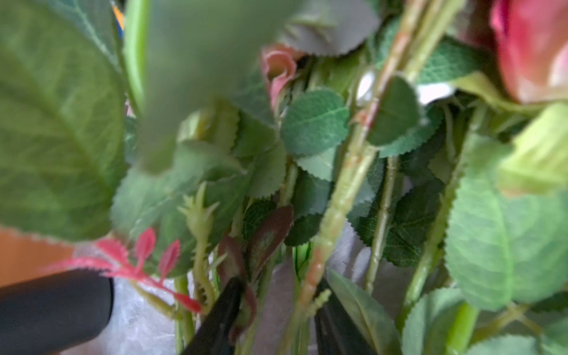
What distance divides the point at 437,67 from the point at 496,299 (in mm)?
72

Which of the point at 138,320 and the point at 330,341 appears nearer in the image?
the point at 330,341

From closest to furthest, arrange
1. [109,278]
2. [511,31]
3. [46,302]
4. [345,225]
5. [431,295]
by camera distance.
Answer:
1. [511,31]
2. [431,295]
3. [345,225]
4. [46,302]
5. [109,278]

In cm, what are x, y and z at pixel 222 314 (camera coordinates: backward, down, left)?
(-6.8, 4.5, 1.9)

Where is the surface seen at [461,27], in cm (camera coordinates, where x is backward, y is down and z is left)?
(-5.8, -4.0, -5.3)

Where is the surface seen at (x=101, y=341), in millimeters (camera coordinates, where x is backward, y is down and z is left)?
(-296, 234, 263)

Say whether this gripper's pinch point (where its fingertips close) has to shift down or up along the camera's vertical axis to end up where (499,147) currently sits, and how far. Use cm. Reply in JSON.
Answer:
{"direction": "up", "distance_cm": 5.7}

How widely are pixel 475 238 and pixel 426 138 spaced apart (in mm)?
42

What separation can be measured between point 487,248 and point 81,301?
1.322ft

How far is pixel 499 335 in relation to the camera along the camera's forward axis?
70 millimetres

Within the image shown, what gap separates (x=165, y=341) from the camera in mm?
216

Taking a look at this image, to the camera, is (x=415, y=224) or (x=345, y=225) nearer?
(x=415, y=224)

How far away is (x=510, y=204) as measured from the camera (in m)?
0.057

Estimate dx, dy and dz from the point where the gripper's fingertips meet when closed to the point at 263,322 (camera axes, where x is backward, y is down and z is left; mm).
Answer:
(-58, 57, 11)

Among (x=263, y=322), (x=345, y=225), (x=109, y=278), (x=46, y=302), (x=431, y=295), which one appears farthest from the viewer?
(x=109, y=278)

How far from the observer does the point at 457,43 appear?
0.201 feet

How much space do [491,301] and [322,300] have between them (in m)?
0.054

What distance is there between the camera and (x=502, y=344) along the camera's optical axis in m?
0.067

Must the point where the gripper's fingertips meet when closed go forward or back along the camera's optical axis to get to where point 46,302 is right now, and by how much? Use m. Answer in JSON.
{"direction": "forward", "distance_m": 0.144}

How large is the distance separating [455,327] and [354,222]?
5.9 cm

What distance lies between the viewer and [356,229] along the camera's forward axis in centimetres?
12.2

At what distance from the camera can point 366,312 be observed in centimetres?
8.6

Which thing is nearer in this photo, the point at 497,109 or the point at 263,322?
the point at 497,109

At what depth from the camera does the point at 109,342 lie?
283 millimetres

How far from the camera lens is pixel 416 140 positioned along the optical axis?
0.087m

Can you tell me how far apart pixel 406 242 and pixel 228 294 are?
0.289 feet

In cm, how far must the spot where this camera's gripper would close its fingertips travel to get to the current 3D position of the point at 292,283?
5.5
